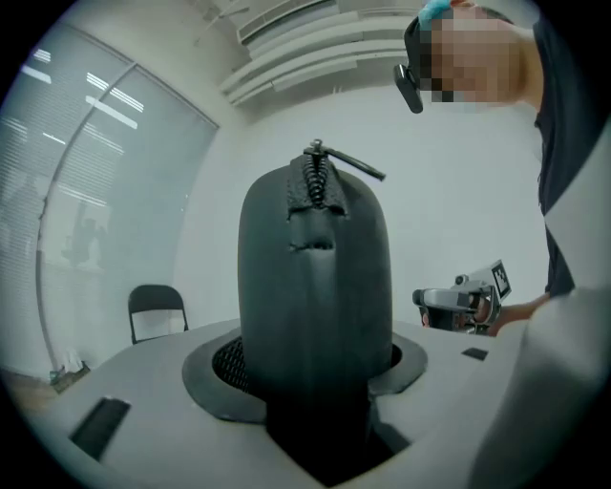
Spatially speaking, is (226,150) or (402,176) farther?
(226,150)

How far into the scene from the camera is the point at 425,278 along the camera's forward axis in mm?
503

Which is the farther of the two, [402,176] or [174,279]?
[174,279]

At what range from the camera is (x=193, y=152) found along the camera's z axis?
0.99 metres

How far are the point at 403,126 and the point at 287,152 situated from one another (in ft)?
2.74

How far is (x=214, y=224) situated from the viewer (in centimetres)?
122.4

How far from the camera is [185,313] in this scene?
39.62 inches

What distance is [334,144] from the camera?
0.84m

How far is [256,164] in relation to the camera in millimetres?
1147

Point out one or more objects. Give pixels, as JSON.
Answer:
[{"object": "glasses case", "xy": [314, 278]}]

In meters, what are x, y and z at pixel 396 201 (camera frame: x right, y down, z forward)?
(0.435, -0.202, 0.614)

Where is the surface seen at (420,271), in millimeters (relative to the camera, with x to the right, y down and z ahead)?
(488, 119, 516)

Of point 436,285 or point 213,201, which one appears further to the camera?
point 213,201

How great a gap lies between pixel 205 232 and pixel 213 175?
0.58 meters

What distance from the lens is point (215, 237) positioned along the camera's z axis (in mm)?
1174

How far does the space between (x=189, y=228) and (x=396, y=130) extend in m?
1.75

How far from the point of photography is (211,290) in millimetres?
1063

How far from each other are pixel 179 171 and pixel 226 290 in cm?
109.9
